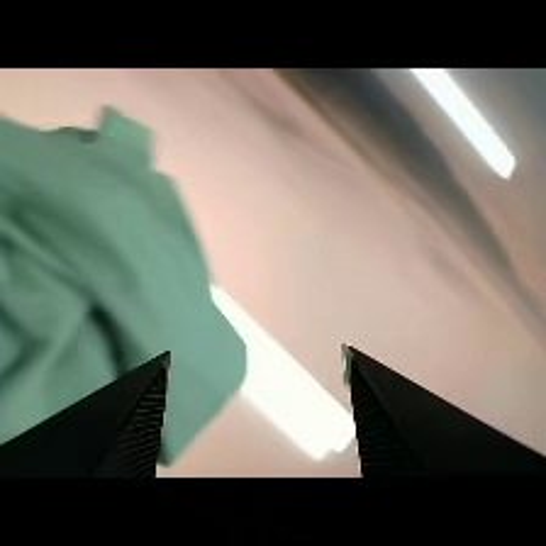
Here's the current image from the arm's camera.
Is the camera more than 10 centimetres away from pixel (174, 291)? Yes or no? Yes
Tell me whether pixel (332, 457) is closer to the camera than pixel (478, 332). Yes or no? Yes
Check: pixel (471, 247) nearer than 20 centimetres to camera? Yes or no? No
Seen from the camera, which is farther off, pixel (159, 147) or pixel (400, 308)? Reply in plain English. Of pixel (159, 147) and pixel (400, 308), the one farther from the camera is pixel (400, 308).
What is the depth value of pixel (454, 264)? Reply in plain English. Pixel (454, 264) sits 47.3 centimetres from the camera.
